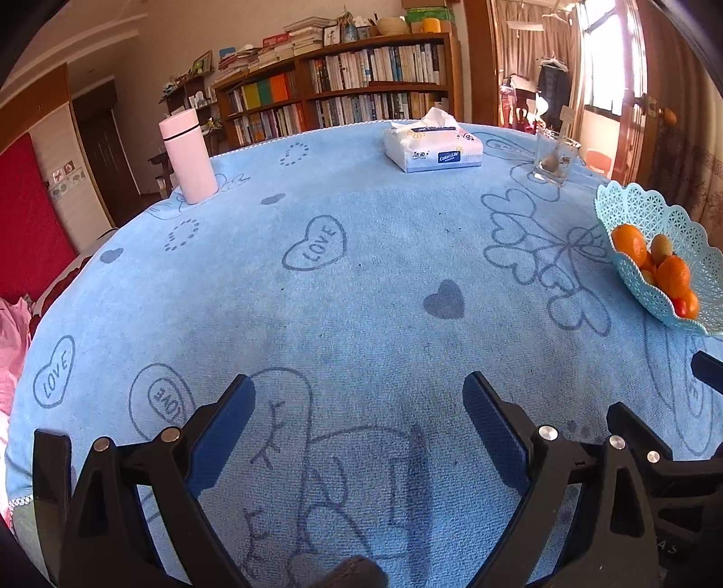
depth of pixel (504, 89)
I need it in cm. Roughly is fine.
Around 187 centimetres.
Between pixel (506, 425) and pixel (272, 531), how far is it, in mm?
Around 116 millimetres.
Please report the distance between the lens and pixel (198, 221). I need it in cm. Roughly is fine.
Around 31 centimetres.
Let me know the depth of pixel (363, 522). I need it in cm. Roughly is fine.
Around 10 centimetres.
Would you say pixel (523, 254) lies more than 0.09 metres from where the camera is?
Yep.
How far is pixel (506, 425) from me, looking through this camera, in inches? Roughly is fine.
Around 3 inches.
